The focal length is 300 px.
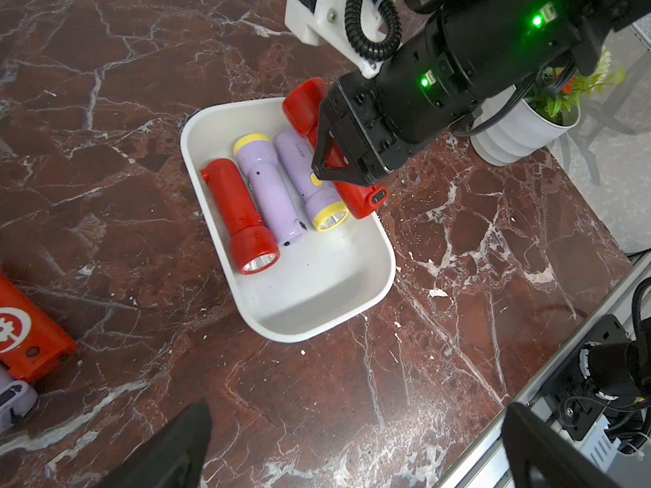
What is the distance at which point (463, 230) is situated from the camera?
436 mm

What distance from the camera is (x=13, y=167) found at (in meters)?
0.331

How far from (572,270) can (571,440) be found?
0.241 metres

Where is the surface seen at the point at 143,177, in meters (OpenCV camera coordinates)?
(-0.198, -0.069, 0.357)

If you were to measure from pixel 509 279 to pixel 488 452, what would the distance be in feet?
0.709

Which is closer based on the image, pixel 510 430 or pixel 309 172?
pixel 510 430

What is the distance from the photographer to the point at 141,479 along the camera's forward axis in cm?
7.1

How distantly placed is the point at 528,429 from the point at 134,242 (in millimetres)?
358

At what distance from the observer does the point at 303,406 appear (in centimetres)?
30.7

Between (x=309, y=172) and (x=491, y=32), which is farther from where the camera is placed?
(x=309, y=172)

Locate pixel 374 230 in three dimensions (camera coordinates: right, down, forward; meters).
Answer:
(0.056, -0.013, 0.331)

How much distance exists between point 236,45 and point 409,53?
1.223 ft

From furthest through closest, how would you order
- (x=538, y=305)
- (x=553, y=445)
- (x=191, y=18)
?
(x=191, y=18), (x=538, y=305), (x=553, y=445)

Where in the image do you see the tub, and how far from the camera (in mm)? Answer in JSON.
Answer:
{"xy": [323, 282], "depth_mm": 357}

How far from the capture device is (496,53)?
0.145 m

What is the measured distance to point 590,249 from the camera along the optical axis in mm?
489

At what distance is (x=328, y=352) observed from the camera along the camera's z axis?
331 mm

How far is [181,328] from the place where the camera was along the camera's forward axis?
0.310 meters
